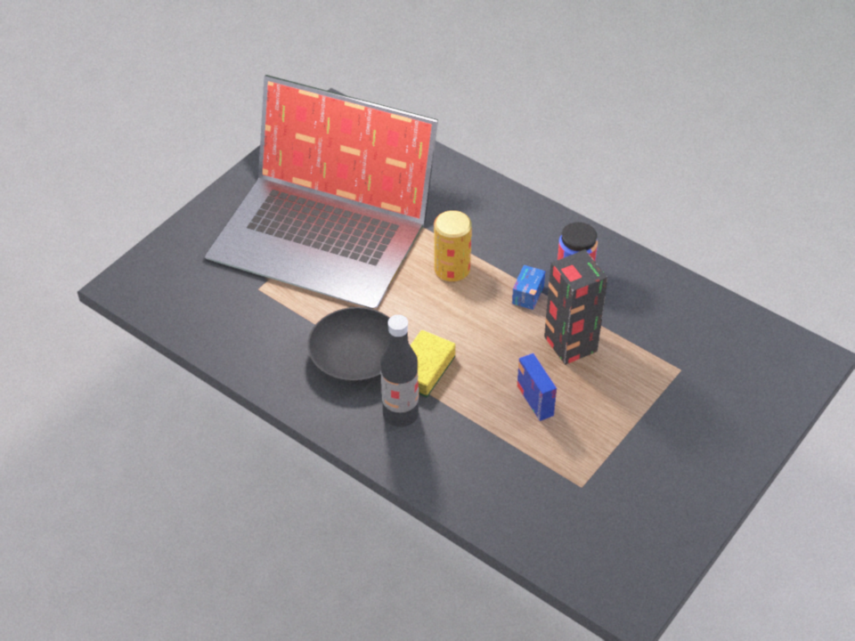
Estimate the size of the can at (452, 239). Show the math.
Real span ≈ 13.0 cm
Edges: (452, 211), (452, 280)
Span in the image = 280 - 211 = 69 px
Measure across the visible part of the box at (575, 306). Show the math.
Real span ≈ 9.7 cm
Edges: (547, 304), (603, 309)
Span in the image = sqrt((603 - 547)^2 + (309 - 304)^2) = 56 px
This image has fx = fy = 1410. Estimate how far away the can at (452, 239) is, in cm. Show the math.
Depth = focal length * real span / span in the image = 1410 * 13.0 / 69 = 265.7 cm
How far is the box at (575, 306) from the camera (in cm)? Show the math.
Depth = focal length * real span / span in the image = 1410 * 9.7 / 56 = 244.2 cm
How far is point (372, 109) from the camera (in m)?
2.552
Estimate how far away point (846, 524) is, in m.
3.052
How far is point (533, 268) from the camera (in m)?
2.512
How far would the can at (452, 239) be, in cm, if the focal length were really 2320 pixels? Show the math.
Depth = focal length * real span / span in the image = 2320 * 13.0 / 69 = 437.1 cm
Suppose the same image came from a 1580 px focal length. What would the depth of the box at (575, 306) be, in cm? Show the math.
Depth = focal length * real span / span in the image = 1580 * 9.7 / 56 = 273.7 cm
